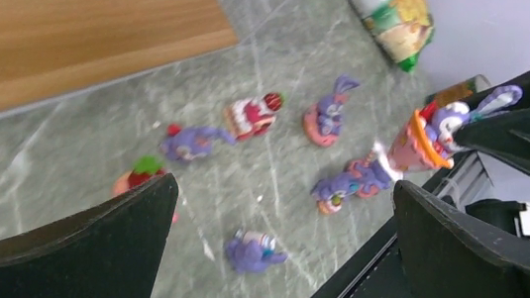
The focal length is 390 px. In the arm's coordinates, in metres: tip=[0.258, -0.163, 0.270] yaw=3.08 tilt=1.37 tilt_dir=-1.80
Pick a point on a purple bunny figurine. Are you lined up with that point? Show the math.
Purple bunny figurine: pixel (322, 118)
Going straight down, the gripper lands at: (103, 255)
Error right in the image ≈ 0.225 m
Error up in the image ≈ 0.196 m
Image right, in the arm's axes = (cos(yaw), sin(yaw)) = (cos(3.08), sin(3.08)) = (-0.998, 0.062)
Image up, in the arm's axes = (-sin(yaw), cos(yaw)) = (-0.062, -0.998)
Move = error right * image right + error up * image up = 0.225 * (-0.998, 0.062) + 0.196 * (-0.062, -0.998) = (-0.237, -0.182) m
Goal = tip + move = (0.258, -0.163) + (-0.237, -0.182) = (0.021, -0.345) m
Length of the move = sqrt((-0.237)^2 + (-0.182)^2) = 0.299 m
Lined up (within 0.02 m)? 0.299 >= 0.02, so no
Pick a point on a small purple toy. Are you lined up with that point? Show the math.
Small purple toy: pixel (183, 145)
Going straight down, the gripper lands at: (103, 255)
Error right in the image ≈ 0.039 m
Error up in the image ≈ 0.100 m
Image right, in the arm's axes = (cos(yaw), sin(yaw)) = (cos(3.08), sin(3.08)) = (-0.998, 0.062)
Image up, in the arm's axes = (-sin(yaw), cos(yaw)) = (-0.062, -0.998)
Move = error right * image right + error up * image up = 0.039 * (-0.998, 0.062) + 0.100 * (-0.062, -0.998) = (-0.045, -0.097) m
Goal = tip + move = (0.258, -0.163) + (-0.045, -0.097) = (0.213, -0.260) m
Length of the move = sqrt((-0.045)^2 + (-0.097)^2) = 0.107 m
Lined up (within 0.02 m)? 0.107 >= 0.02, so no
